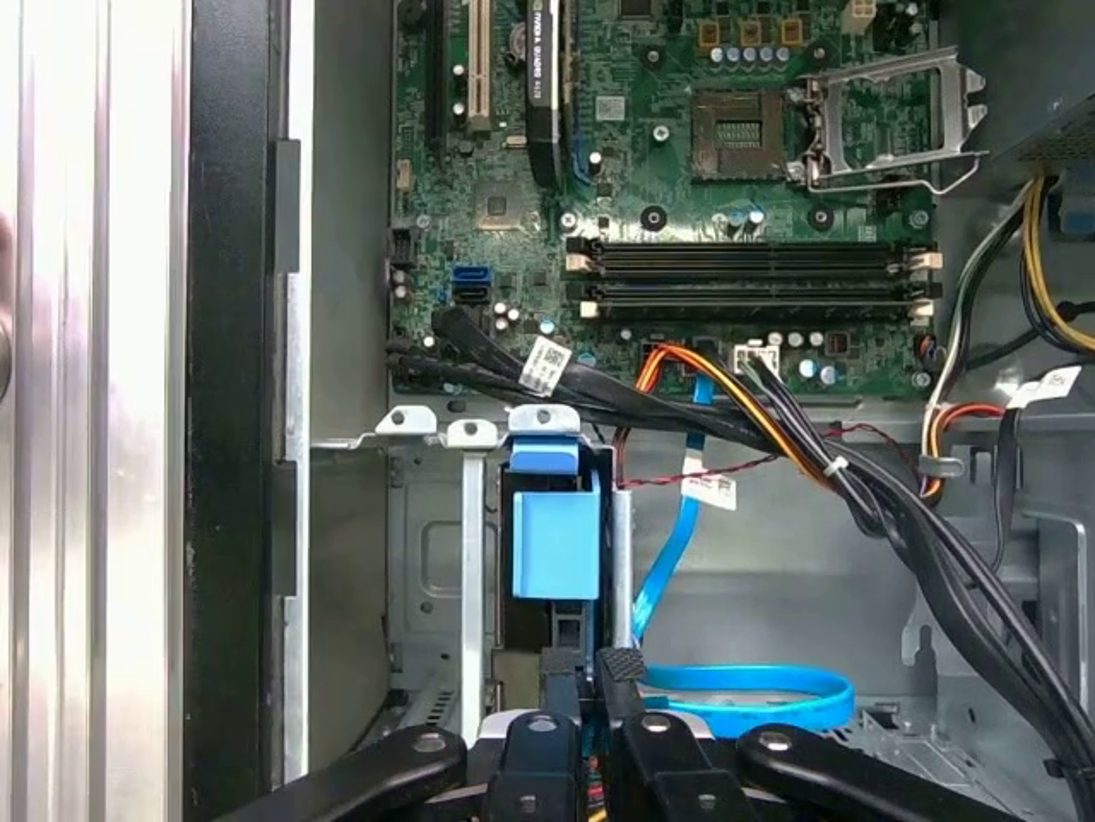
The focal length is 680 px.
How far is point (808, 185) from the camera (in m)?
0.300
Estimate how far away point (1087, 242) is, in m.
0.307
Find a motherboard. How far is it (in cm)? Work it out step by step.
Position in the image: (603, 192)
Endpoints: (392, 199), (931, 199)
Size in pixels = 931 − 392 = 539 px
Real size ≈ 24.2 cm
Distance from the camera = focal length × real size ÷ size in pixels = 680 × 24.2 ÷ 539 = 30.5 cm
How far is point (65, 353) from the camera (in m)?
0.339
